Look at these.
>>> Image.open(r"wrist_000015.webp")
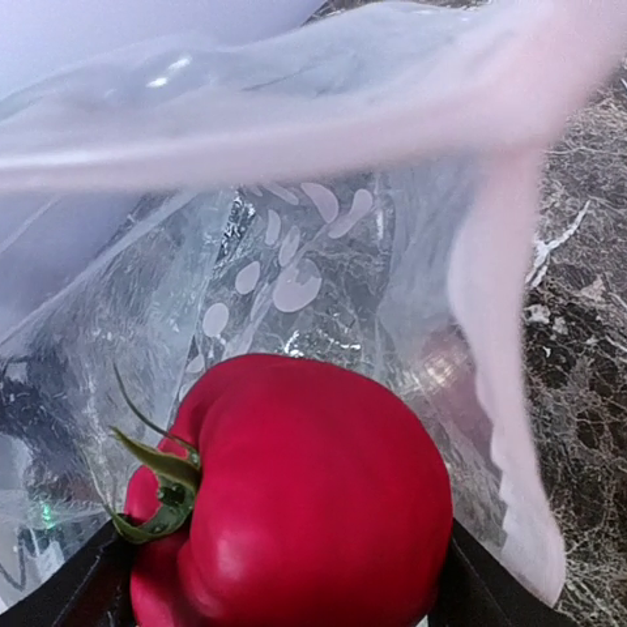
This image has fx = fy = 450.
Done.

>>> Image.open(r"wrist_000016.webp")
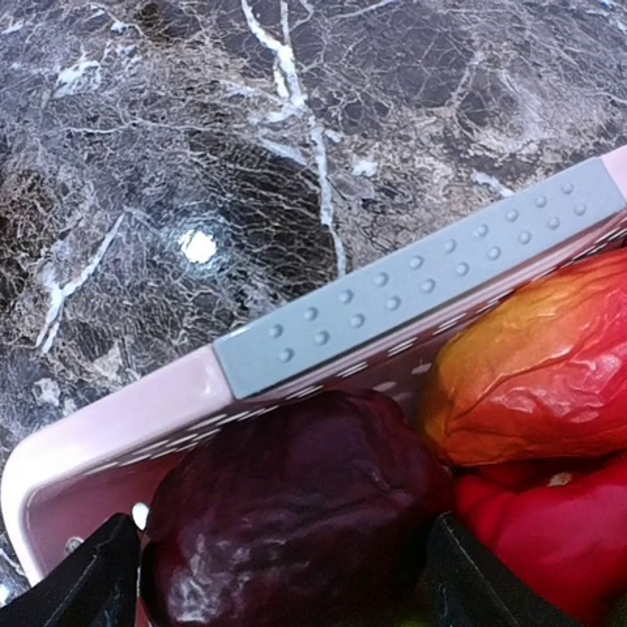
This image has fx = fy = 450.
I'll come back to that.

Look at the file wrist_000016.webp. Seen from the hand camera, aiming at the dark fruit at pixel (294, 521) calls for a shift up.
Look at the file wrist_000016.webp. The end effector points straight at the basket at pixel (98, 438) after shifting 3 cm left and 3 cm up.
